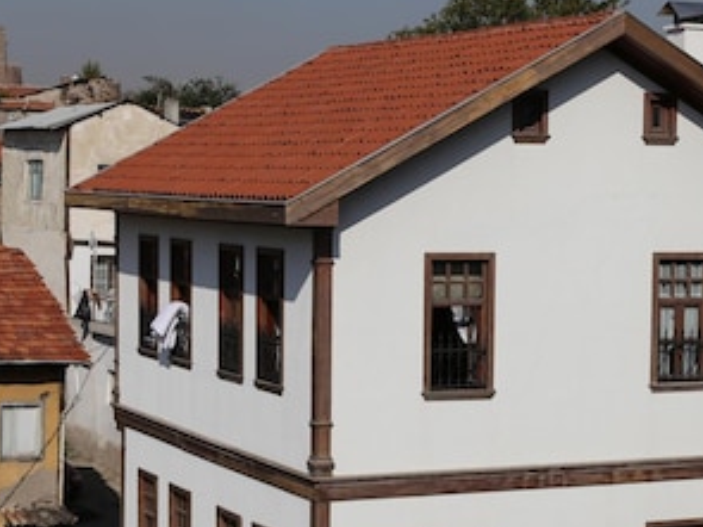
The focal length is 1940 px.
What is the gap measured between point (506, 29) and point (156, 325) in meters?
5.43

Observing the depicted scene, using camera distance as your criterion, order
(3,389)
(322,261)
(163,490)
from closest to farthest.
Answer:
(322,261) → (163,490) → (3,389)

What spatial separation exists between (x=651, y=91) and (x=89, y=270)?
3296 centimetres

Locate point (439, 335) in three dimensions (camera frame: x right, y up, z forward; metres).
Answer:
(0.89, -0.73, 19.71)

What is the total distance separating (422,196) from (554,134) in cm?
163

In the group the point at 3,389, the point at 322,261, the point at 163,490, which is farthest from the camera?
the point at 3,389

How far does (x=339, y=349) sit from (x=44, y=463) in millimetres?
16673

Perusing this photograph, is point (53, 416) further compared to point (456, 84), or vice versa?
point (53, 416)

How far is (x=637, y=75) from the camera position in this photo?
2038 cm

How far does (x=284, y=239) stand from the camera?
784 inches

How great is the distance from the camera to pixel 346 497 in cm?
1914

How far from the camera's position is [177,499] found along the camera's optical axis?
23311 millimetres

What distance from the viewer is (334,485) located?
62.5ft

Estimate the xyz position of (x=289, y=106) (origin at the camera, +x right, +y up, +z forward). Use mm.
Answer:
(-745, 1904, 23738)

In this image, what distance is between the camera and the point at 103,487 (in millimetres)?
46319

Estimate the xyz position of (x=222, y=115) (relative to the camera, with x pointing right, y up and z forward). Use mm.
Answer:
(-1638, 1886, 25104)

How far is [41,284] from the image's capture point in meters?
36.5

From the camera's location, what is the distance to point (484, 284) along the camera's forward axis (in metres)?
19.8

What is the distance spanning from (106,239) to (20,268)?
15.0 metres

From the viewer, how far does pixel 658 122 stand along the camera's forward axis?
67.5 ft

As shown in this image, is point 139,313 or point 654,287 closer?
point 654,287

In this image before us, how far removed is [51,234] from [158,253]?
2944 centimetres

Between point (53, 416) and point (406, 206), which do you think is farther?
point (53, 416)
